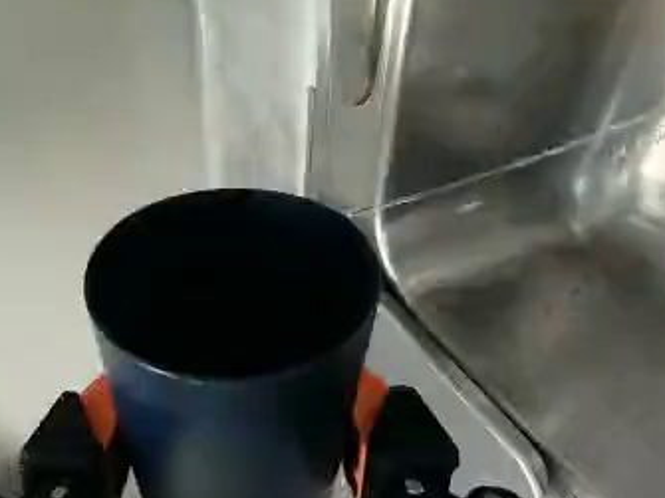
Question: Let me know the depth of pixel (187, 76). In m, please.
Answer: 0.419 meters

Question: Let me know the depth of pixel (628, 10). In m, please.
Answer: 0.390 meters

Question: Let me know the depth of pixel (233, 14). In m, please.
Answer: 0.389 meters

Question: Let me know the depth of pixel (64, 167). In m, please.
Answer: 0.397 meters

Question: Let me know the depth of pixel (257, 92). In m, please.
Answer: 0.434 meters

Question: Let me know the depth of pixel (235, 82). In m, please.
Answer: 0.420 meters

